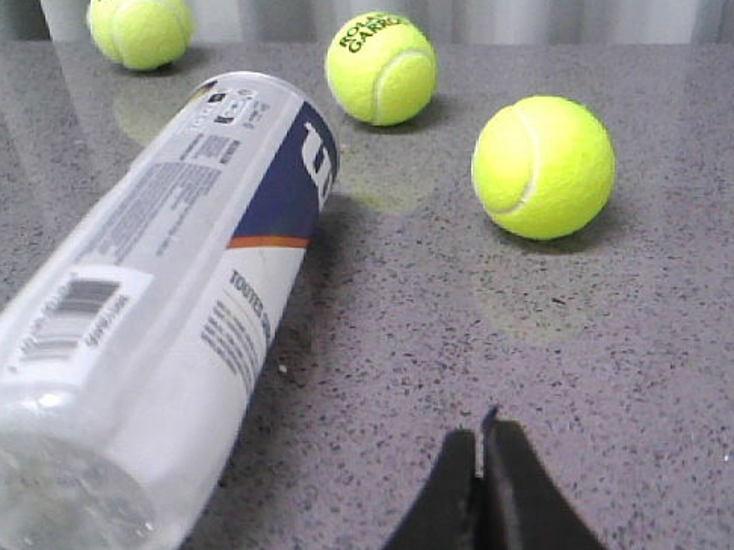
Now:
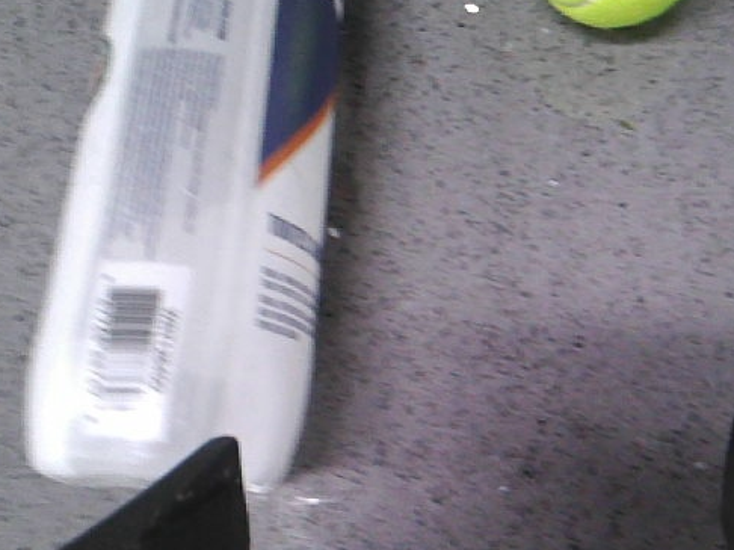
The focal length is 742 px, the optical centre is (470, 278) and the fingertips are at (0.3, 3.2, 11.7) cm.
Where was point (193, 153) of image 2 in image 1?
[178, 214]
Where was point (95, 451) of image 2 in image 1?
[4, 396]
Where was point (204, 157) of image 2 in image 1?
[187, 217]
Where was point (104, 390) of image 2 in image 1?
[35, 345]
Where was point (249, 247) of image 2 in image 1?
[210, 280]
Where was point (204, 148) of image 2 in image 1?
[188, 213]
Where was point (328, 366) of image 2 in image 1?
[254, 471]
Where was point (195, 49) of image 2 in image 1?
[200, 164]
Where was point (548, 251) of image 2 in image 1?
[488, 382]
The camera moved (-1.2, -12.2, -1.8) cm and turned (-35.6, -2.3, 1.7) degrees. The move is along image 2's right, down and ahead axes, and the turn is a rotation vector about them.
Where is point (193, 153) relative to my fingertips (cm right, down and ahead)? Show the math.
In image 1: (178, 214)
Lens distortion: small
Corrected for the turn = (178, 214) rotated by (35.6, 2.3, -1.7) degrees = (120, -336)
Shift in y = -336 - 153 = -489 px
Pixels from centre = -336 - 278 = -614 px
Depth = (focal length * move down - pixels from centre * move ahead) / shift = (742 * (-12.2) - (-614) * (-1.8)) / (-489) = (-9052.4 - 1105.2) / (-489) = -10157.6 / (-489) = 20.8 cm
Right of the camera = (x - centre x) * depth / focal length = (193 - 470) * 20.8 / 742 = -7.8 cm
Down from the camera = (y - centre y) * depth / focal length = (153 - 278) * 20.8 / 742 = -3.5 cm
Offset = (right, down, depth) - fingertips = (-7.8, -3.5, 20.8) - (0.3, 3.2, 11.7) = (-8.1, -6.7, 9.1) cm
If I closed now, would that point be between the fingertips? no
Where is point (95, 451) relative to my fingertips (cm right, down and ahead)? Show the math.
In image 1: (4, 396)
Lens distortion: small
Corrected for the turn = (4, 396) rotated by (35.6, 2.3, -1.7) degrees = (-1, -74)
Shift in y = -74 - 451 = -525 px
Pixels from centre = -74 - 278 = -352 px
Depth = (focal length * move down - pixels from centre * move ahead) / shift = (742 * (-12.2) - (-352) * (-1.8)) / (-525) = (-9052.4 - 633.6) / (-525) = -9686 / (-525) = 18.4 cm
Right of the camera = (x - centre x) * depth / focal length = (95 - 470) * 18.4 / 742 = -9.3 cm
Down from the camera = (y - centre y) * depth / focal length = (451 - 278) * 18.4 / 742 = 4.3 cm
Offset = (right, down, depth) - fingertips = (-9.3, 4.3, 18.4) - (0.3, 3.2, 11.7) = (-9.6, 1.1, 6.7) cm
If I closed now, would that point be between the fingertips? no
